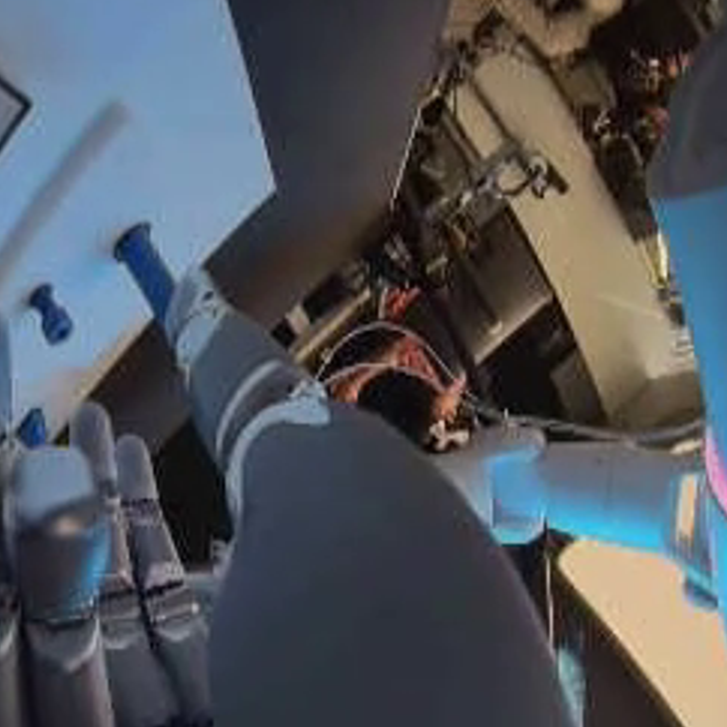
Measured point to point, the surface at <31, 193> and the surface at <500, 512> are 0.485 m apart.
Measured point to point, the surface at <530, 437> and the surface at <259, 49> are 0.429 m apart.
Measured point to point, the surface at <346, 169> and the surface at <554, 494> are 0.349 m apart.
